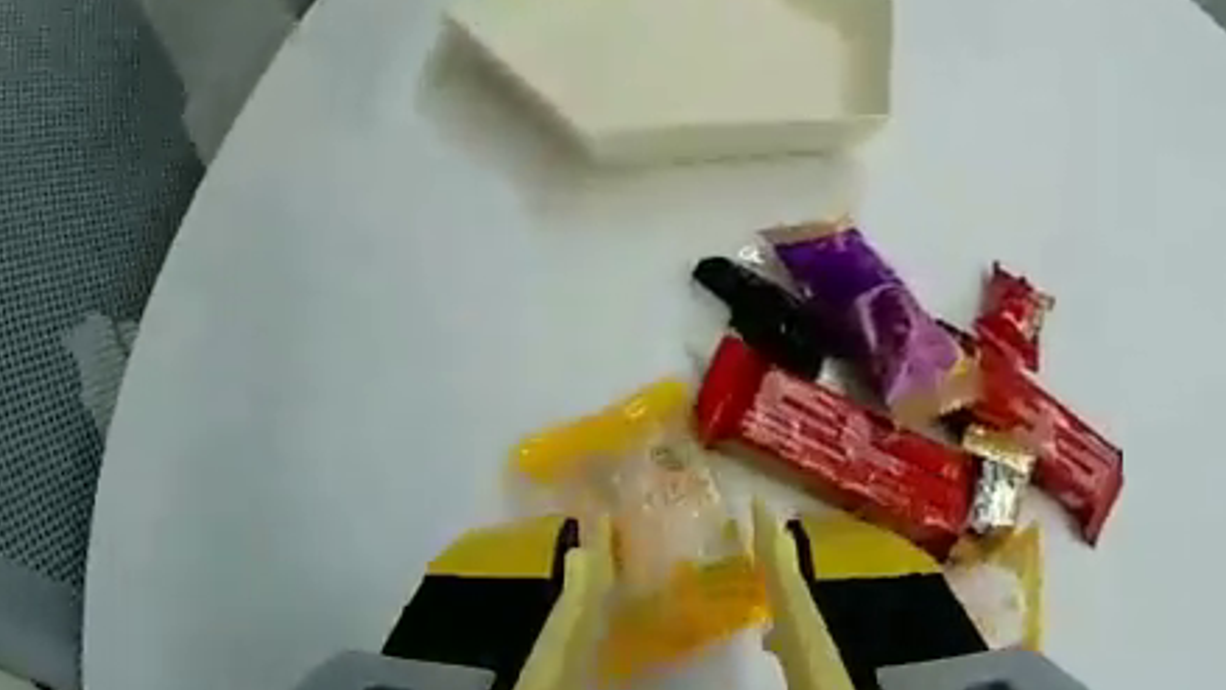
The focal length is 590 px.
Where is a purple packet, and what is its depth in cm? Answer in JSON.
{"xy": [925, 375], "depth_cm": 15.7}
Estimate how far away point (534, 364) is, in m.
0.171
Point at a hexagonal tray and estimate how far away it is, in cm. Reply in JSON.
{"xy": [671, 37], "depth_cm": 27.8}
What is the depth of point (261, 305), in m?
0.168
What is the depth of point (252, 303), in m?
0.168
